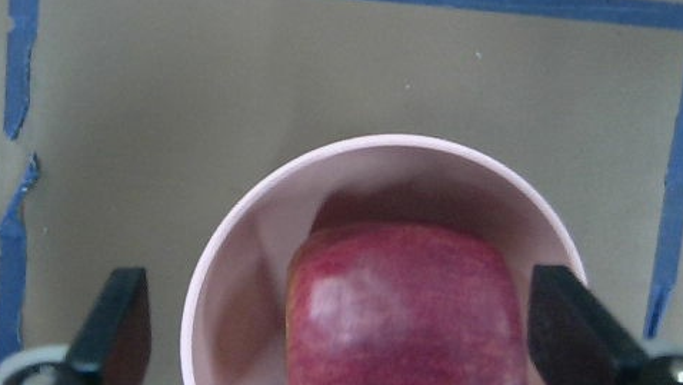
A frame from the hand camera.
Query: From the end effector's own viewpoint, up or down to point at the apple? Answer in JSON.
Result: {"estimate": "down"}
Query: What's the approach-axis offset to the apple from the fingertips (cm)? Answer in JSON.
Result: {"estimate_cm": 1.6}
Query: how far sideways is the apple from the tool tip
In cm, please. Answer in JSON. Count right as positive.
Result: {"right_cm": 2.1}
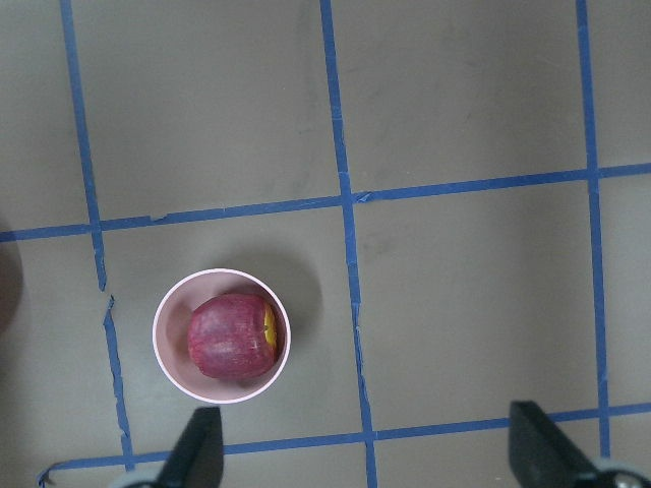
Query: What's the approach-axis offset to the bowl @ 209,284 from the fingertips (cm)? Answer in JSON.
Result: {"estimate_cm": 28.1}
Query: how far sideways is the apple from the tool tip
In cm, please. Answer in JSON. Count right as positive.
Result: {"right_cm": -9.5}
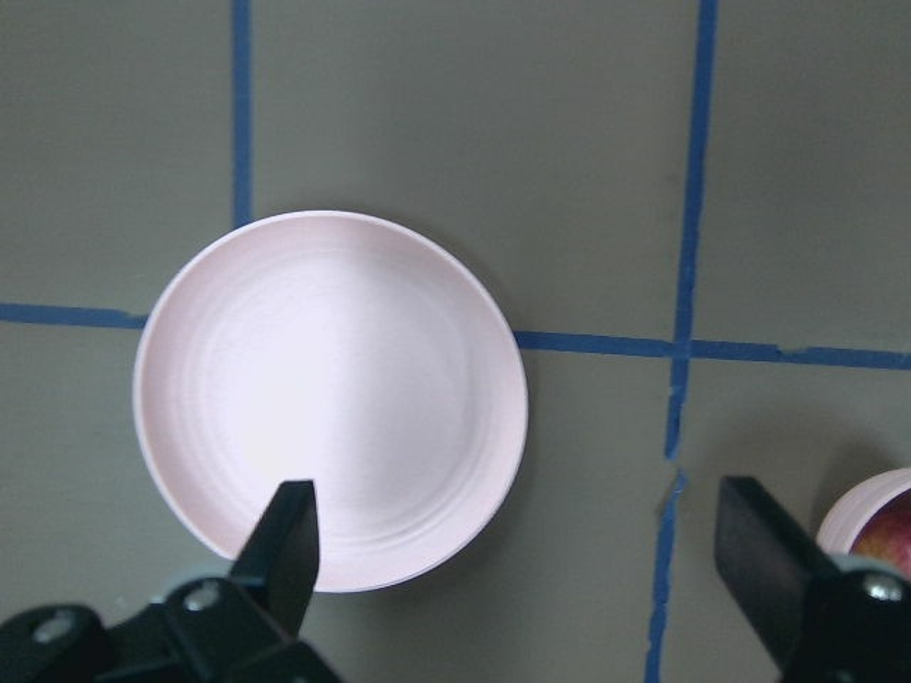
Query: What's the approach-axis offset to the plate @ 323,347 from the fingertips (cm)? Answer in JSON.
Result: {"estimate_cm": 19.8}
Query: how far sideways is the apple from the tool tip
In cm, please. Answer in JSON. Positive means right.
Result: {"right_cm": 19.8}
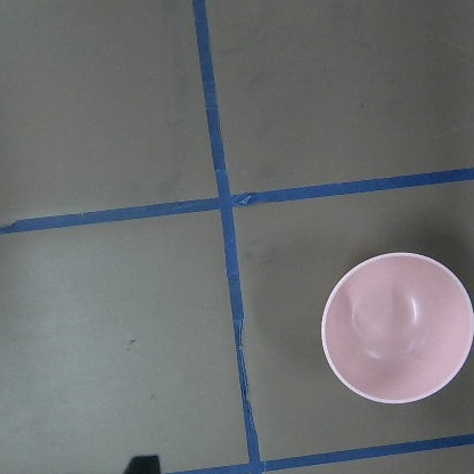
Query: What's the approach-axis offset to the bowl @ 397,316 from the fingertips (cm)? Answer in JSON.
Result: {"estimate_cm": 30.0}
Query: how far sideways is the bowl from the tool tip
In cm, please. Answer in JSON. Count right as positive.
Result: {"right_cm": 8.7}
